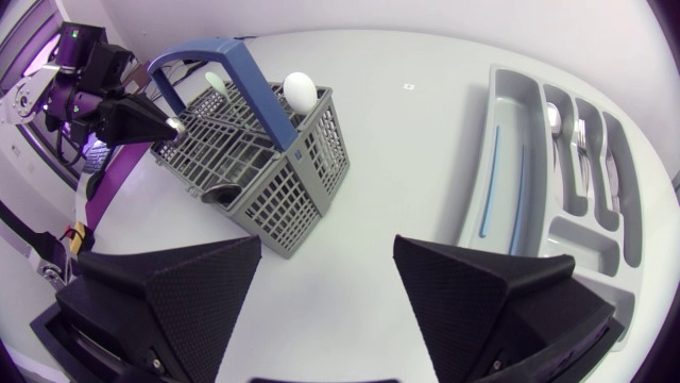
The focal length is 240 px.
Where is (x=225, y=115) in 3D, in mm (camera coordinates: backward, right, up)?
(-241, -114, 70)

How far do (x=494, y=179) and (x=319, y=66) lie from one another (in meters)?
0.424

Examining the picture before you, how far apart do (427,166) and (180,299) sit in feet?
0.943

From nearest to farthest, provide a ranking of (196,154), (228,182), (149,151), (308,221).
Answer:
(228,182) → (196,154) → (308,221) → (149,151)

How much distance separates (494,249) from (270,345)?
9.92 inches

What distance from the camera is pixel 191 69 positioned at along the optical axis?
811 mm

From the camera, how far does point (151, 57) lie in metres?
1.421

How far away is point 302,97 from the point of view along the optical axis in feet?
0.648

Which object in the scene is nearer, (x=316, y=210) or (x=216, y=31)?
(x=316, y=210)

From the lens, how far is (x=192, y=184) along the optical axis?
0.189 meters

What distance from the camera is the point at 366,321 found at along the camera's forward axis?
199 millimetres

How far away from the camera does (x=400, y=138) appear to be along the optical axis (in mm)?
319

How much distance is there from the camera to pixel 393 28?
1.824 ft

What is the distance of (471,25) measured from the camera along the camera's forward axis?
0.424 metres

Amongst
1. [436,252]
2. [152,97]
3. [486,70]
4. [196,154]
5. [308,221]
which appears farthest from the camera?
[152,97]

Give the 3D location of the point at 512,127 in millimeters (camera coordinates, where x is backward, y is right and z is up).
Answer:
(-279, 272, 78)

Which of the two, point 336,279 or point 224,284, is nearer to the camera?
point 224,284

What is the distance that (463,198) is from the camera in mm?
245

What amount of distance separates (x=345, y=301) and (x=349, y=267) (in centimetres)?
3.6

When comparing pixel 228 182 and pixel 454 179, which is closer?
pixel 228 182

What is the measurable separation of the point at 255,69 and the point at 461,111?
0.308 meters

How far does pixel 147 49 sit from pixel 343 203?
2146mm

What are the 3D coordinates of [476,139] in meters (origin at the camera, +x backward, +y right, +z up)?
(-0.284, 0.200, 0.054)
